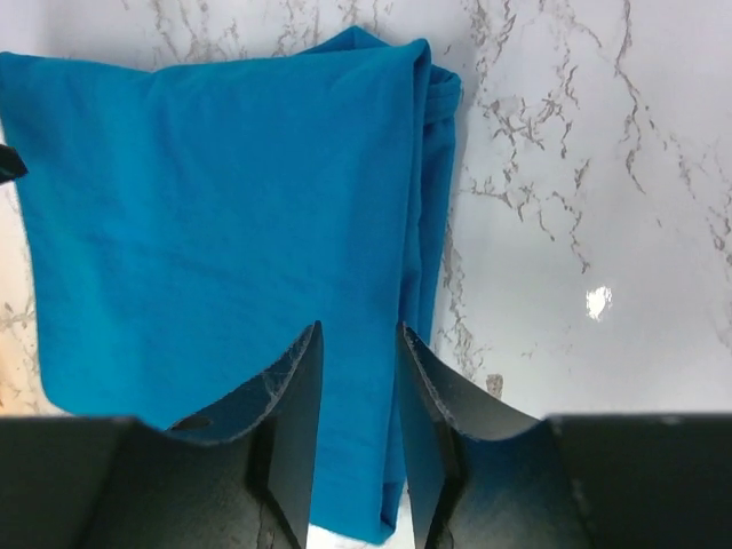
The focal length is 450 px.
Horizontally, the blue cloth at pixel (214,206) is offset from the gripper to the left.
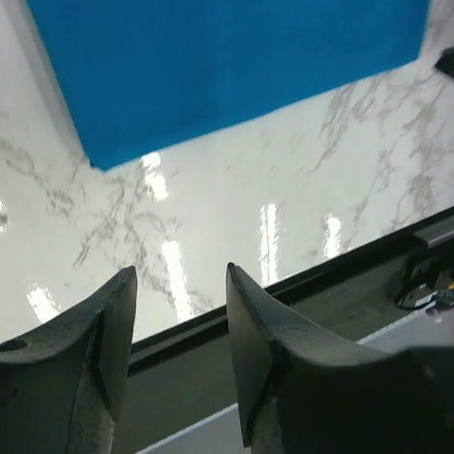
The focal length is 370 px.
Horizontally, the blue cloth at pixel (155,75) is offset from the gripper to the left.
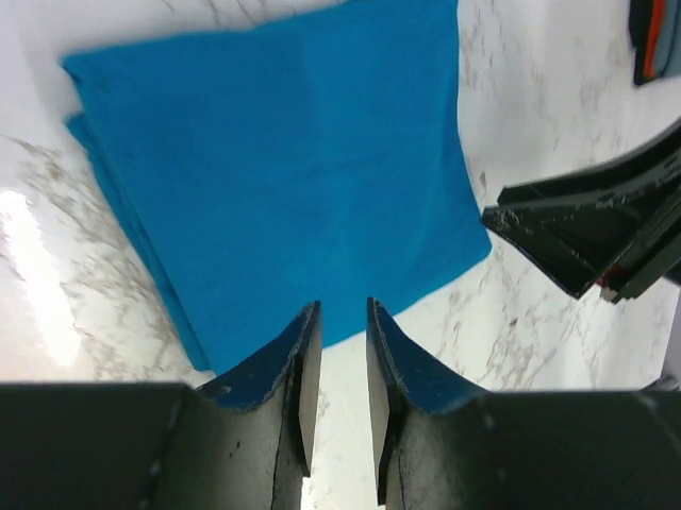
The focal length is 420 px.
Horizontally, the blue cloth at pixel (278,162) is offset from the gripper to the left.
